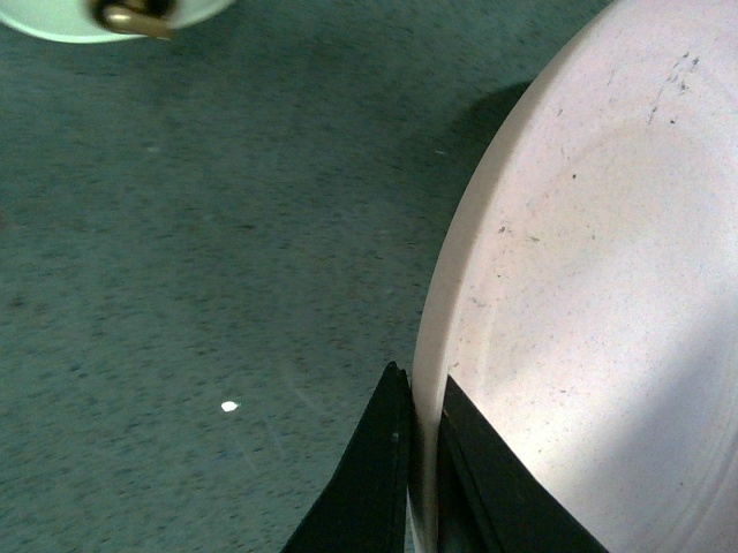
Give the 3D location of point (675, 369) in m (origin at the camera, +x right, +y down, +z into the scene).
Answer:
(0.103, 0.029, 0.153)

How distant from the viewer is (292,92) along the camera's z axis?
270 mm

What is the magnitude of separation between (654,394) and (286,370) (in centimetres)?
17.8

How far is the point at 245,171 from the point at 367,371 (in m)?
0.14

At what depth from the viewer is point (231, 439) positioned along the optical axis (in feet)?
0.81

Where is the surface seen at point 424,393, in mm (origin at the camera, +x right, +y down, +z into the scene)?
(10, 20, 85)

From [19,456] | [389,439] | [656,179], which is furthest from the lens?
[19,456]

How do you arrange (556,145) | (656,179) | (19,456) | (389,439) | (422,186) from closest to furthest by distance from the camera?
(389,439) < (556,145) < (656,179) < (19,456) < (422,186)

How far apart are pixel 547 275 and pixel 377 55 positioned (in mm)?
223

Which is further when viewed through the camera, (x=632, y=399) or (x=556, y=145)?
(x=632, y=399)

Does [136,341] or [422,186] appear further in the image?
[422,186]

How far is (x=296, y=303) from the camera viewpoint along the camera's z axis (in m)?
0.26

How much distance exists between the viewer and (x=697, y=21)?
115mm

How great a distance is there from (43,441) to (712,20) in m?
0.31

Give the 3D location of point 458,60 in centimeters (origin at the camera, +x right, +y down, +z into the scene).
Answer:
(6.0, -14.8, 30.3)

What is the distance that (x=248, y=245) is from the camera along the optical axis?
0.844ft

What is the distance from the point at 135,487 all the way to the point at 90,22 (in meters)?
0.23

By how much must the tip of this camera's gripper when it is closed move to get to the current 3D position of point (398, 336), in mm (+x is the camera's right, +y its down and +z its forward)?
(9, 11, 177)

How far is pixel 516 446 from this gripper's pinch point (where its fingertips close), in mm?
44

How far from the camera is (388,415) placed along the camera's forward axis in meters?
0.08

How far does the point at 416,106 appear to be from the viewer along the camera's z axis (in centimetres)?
29.2

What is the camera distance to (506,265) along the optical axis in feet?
0.37

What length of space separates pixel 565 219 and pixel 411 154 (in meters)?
0.18

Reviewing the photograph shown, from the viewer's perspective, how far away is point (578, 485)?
13.8 centimetres

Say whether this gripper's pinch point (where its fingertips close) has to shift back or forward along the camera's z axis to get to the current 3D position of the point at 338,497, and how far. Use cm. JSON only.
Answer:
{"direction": "back", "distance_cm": 3.8}

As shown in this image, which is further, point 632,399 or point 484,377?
point 632,399

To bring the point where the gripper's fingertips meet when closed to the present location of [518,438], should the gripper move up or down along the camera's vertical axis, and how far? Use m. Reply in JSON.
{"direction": "down", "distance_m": 0.021}
